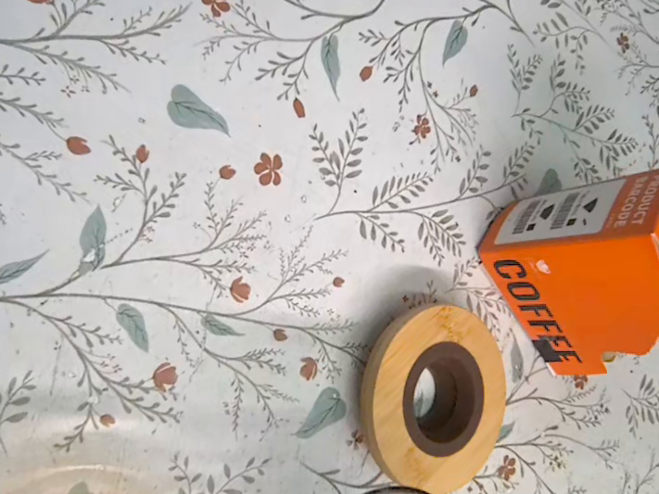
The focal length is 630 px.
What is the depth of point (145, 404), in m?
0.29
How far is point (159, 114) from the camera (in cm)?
29.5
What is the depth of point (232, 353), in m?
0.31
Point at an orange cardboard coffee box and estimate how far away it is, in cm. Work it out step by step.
Pixel: (584, 254)
Edge pixels: (582, 187), (617, 352)
Span in pixels = sqrt((617 - 582)^2 + (352 - 187)^2) = 169 px
True span: about 9.6 cm
Depth = focal length * true span / span in pixels = 630 * 9.6 / 169 = 35.8 cm
